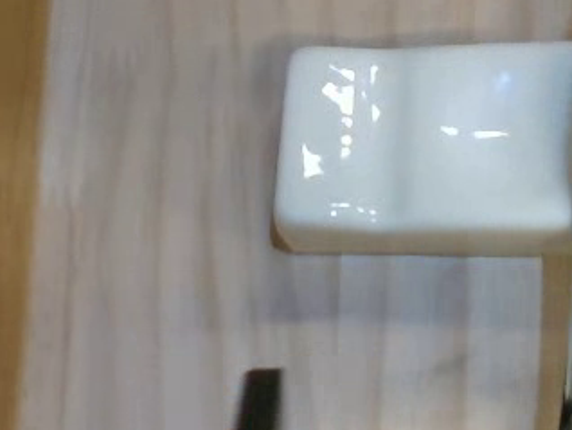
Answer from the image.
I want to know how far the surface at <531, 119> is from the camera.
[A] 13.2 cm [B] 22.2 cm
[B]

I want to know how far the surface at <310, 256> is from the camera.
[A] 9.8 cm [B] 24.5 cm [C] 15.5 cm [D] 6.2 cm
[B]

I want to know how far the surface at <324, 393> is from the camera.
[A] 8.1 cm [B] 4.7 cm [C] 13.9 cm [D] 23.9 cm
[D]

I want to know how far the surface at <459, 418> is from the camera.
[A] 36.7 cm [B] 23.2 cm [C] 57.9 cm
[B]

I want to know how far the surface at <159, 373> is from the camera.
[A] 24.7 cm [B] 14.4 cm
[A]

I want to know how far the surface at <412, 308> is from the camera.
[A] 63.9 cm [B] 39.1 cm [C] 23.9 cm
[C]

